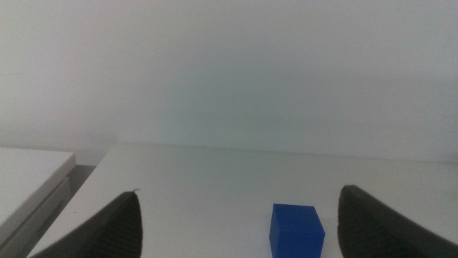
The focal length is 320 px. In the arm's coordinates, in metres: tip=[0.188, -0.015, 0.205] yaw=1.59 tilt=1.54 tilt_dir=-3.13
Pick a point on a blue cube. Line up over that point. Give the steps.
Blue cube: pixel (296, 236)
Where the gripper would land: below the image
Error right in the image ~ 0.088 m
Error up in the image ~ 0.181 m
Image right, in the arm's axes = (cos(yaw), sin(yaw)) = (cos(1.59), sin(1.59)) = (-0.019, 1.000)
Image up, in the arm's axes = (-sin(yaw), cos(yaw)) = (-1.000, -0.019)
Move = error right * image right + error up * image up = 0.088 * (-0.019, 1.000) + 0.181 * (-1.000, -0.019) = (-0.183, 0.085) m
New position = tip + move = (0.188, -0.015) + (-0.183, 0.085) = (0.005, 0.070) m
Length of the move = sqrt((-0.183)**2 + 0.085**2) = 0.202 m
Lined up already (within 0.02 m)? 0.202 >= 0.02, so no
